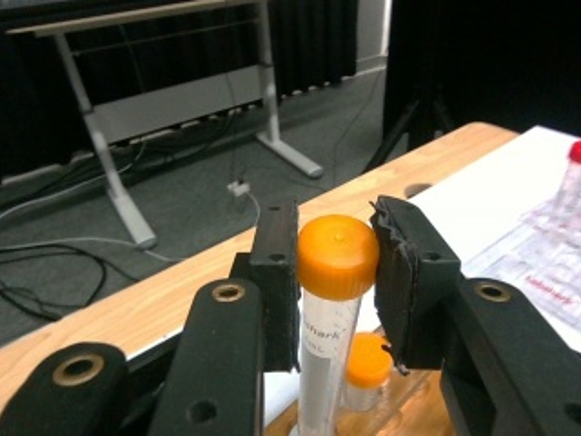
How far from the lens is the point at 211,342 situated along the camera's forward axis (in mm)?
59

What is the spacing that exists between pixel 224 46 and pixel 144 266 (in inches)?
46.88

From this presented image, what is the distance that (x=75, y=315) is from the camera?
37.8 centimetres

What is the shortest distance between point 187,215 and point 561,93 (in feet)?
4.199

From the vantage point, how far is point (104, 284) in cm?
127.8

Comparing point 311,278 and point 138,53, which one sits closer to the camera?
point 311,278

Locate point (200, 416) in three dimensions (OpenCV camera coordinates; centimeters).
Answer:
(-1.1, 2.5, 5.0)

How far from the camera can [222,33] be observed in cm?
190.9

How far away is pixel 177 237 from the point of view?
1.441 meters

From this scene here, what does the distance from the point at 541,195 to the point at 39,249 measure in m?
1.568

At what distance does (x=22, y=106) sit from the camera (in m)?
1.733

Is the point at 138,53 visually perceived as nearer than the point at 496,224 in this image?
No

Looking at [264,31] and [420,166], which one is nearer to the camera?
[420,166]

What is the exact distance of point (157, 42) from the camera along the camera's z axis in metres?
1.762

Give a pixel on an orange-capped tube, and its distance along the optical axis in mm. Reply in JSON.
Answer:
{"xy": [334, 262], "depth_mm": 83}

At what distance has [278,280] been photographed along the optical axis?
7.6 cm

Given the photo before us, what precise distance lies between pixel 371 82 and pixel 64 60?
1890mm

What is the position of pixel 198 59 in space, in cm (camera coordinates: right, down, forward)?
(-44.0, -76.4, 190.3)
